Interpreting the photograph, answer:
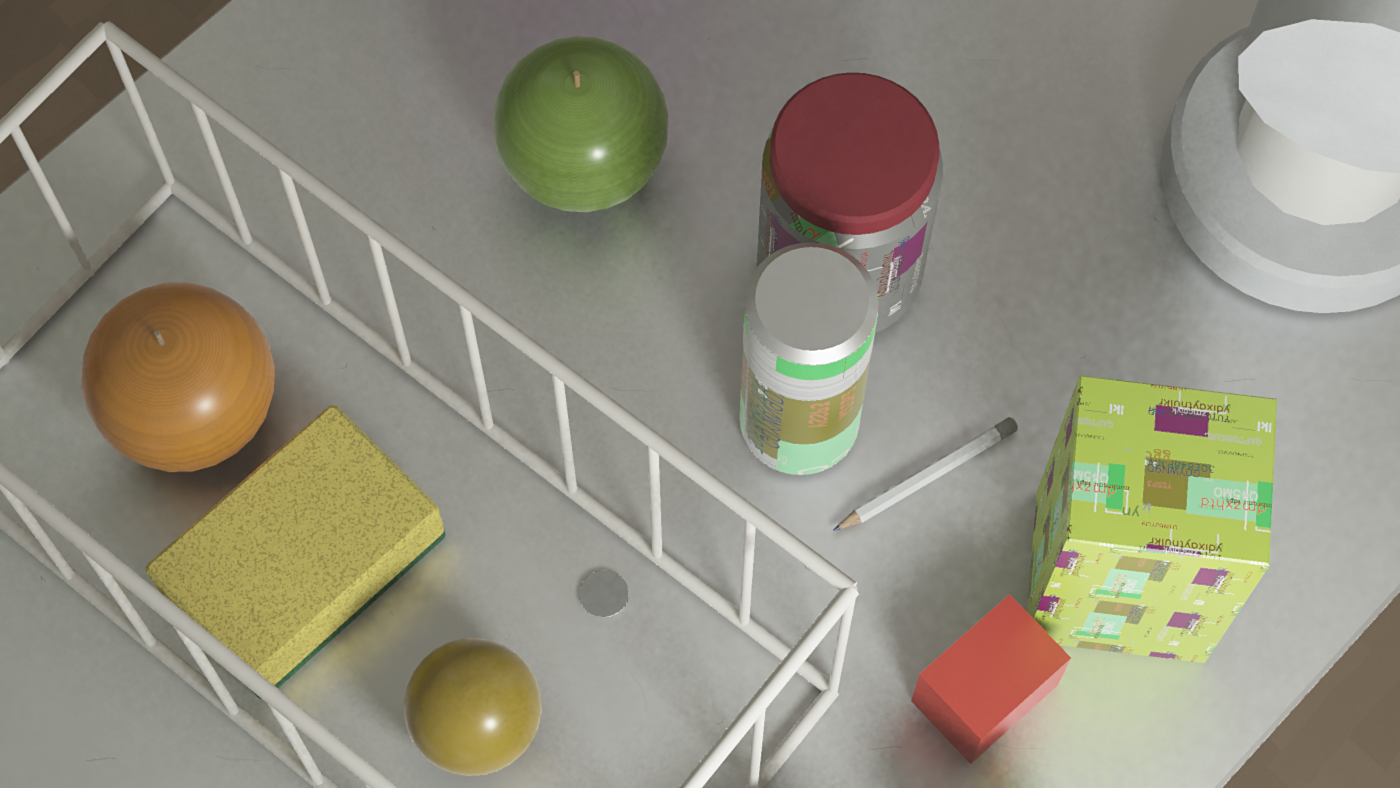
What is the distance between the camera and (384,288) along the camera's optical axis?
1.061 meters

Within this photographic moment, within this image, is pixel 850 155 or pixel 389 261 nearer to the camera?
pixel 850 155

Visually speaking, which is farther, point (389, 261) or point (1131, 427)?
point (389, 261)

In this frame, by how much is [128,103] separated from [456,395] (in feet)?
0.716

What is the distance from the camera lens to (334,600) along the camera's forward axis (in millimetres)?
1071

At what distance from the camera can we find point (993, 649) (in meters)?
1.055

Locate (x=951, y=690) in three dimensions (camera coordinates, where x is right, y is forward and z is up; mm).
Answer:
(103, 1048, -121)

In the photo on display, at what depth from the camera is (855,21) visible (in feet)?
3.982

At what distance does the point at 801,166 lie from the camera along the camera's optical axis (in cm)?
105.0

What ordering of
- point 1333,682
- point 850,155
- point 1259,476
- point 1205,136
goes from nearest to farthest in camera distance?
point 1259,476 < point 850,155 < point 1205,136 < point 1333,682

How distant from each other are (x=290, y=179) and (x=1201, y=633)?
417 mm

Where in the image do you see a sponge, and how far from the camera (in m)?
[299,547], 1.079 m

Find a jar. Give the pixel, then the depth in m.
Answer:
(855,181), 1.047 m

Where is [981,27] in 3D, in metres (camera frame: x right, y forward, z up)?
(0.133, 1.213, 0.173)

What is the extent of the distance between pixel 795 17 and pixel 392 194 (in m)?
0.209

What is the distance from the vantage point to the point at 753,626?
109.4cm

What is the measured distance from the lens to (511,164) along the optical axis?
1.136 meters

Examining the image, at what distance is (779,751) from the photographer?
1074 mm

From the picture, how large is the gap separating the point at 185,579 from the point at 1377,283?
53.2cm
